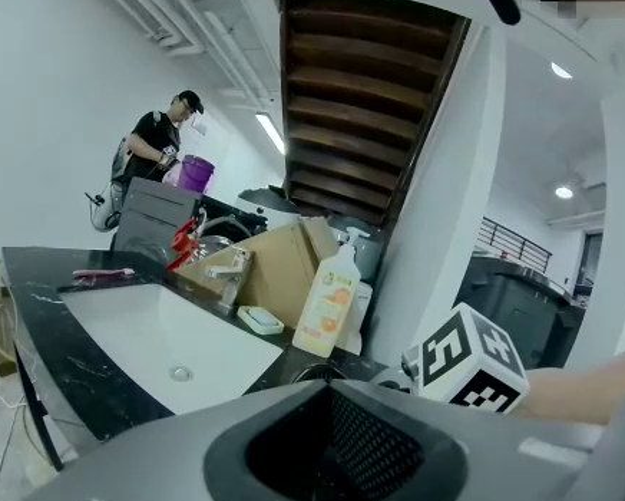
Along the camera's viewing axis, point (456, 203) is 2.6 ft out.
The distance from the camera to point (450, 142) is 3.7 ft.
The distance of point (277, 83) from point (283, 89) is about 2.5 ft.
